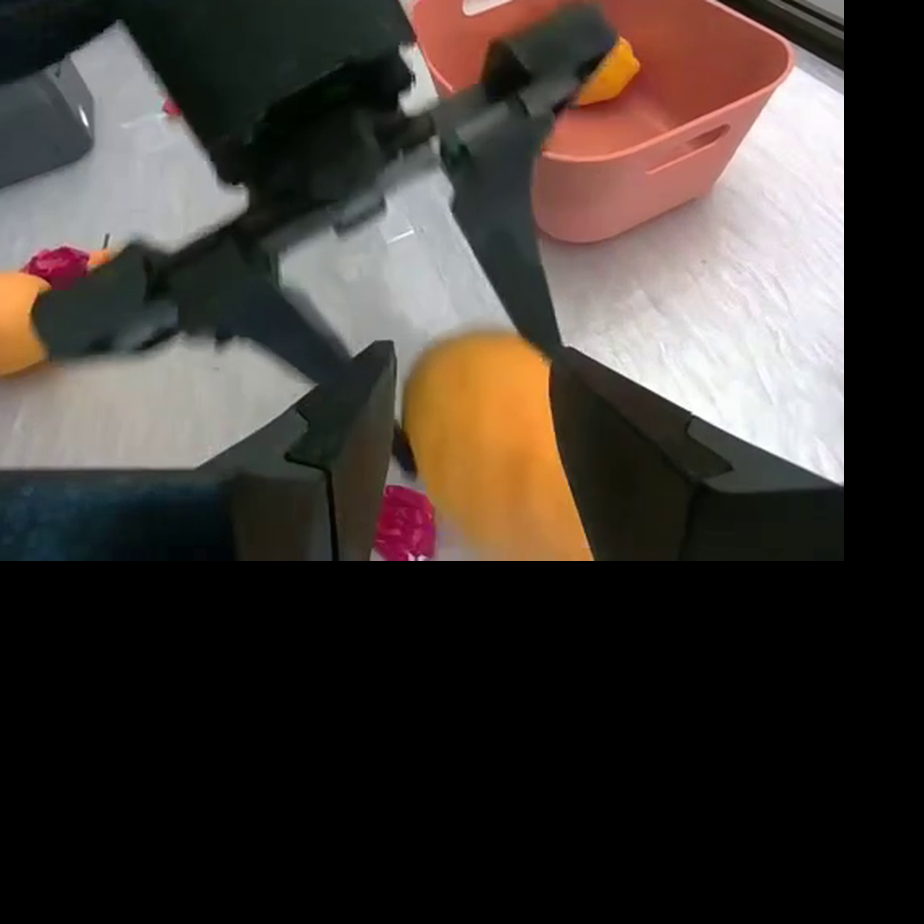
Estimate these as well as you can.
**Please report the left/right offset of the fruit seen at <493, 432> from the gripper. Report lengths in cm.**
0.6cm to the right, roughly.

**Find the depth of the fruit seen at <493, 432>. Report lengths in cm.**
13.9cm.

